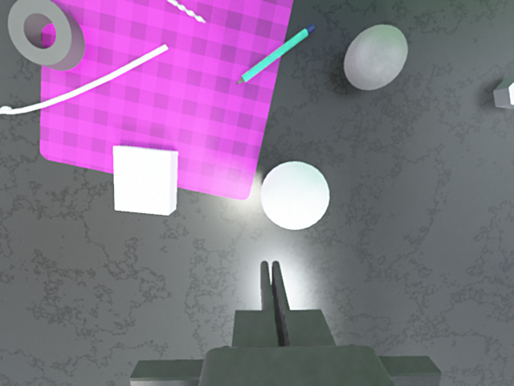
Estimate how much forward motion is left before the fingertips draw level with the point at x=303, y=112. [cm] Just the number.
16.4

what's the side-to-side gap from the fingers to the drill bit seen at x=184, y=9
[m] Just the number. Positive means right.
-0.081

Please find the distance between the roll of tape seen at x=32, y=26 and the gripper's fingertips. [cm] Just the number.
34.1

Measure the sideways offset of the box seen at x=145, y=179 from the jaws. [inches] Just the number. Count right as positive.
-5.1

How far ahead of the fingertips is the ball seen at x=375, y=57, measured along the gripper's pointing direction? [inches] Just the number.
4.3

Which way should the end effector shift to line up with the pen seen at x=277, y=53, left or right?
right

